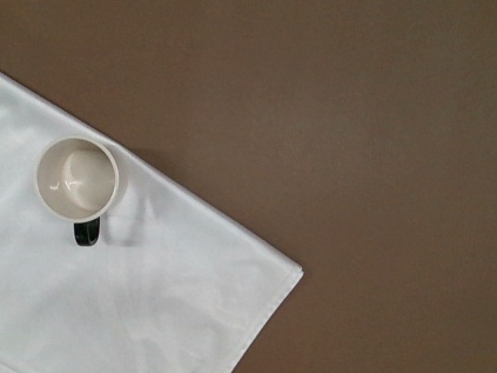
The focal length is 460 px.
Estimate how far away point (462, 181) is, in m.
0.58
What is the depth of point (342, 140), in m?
0.57
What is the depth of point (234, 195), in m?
0.58
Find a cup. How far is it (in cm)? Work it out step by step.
Location: (78, 172)
Edges: (37, 172), (111, 203)
Size in the image = sqrt((111 - 37)^2 + (203 - 172)^2) = 80 px
Physical size: about 10.0 cm
Distance = focal length * physical size / size in the image = 460 * 10.0 / 80 = 57.5 cm
